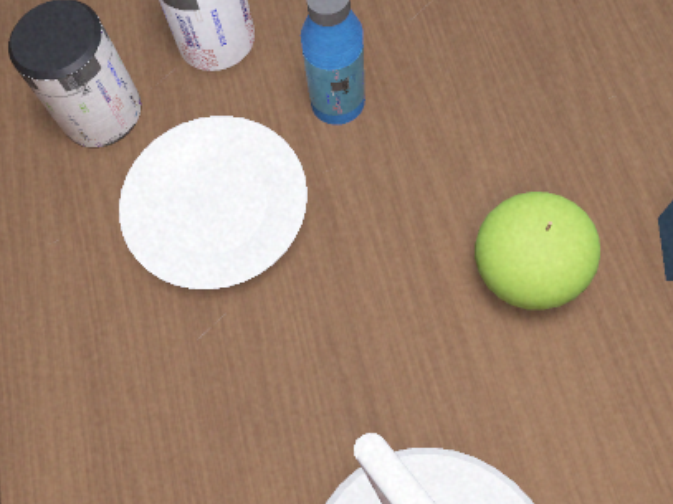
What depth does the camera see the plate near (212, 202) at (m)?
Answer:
0.610
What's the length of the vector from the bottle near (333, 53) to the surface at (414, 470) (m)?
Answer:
0.298
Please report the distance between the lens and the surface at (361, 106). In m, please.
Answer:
0.630
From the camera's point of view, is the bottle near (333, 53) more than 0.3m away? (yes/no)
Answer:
yes
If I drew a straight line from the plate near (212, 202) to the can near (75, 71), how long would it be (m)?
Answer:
0.147
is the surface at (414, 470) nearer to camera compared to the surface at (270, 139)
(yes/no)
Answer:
yes
